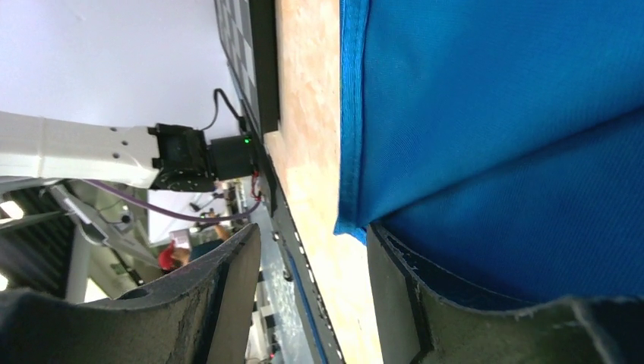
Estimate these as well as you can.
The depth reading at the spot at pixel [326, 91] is 18.9 cm.
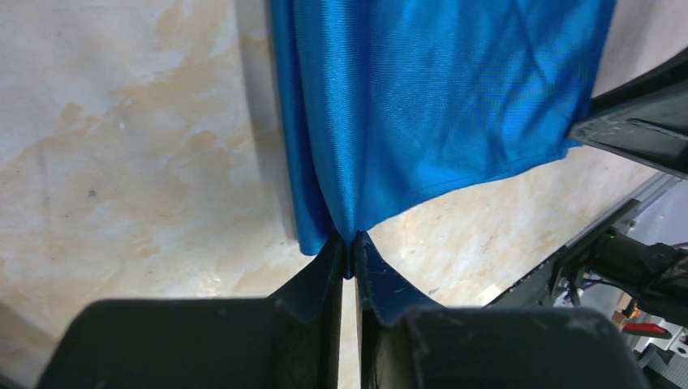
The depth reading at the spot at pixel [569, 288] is 44.2 cm.
